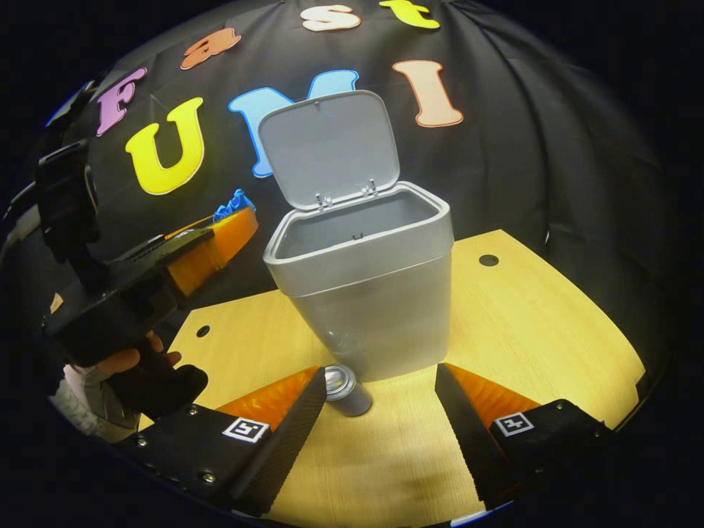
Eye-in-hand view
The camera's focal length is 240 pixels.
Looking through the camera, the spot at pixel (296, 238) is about 37 centimetres away.
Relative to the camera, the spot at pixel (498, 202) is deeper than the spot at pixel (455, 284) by 11 centimetres.
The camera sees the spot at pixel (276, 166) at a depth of 32 centimetres.
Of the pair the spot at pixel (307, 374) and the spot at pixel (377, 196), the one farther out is the spot at pixel (377, 196).
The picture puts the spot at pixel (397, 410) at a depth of 30 centimetres.
